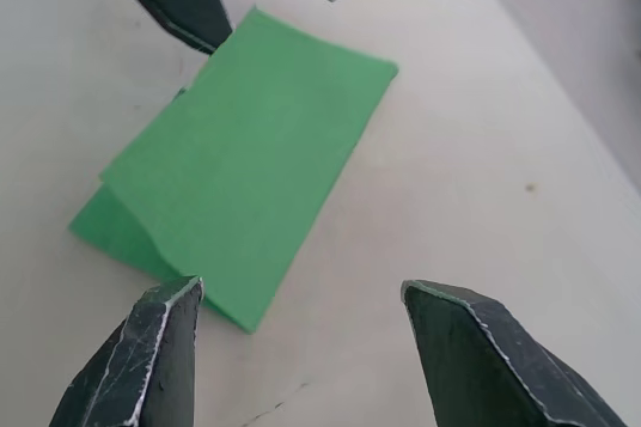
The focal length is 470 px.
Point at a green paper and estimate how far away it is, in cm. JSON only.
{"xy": [215, 196], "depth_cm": 16.2}
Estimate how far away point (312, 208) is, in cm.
17.6
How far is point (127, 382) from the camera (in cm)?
6.3
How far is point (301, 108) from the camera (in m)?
0.193
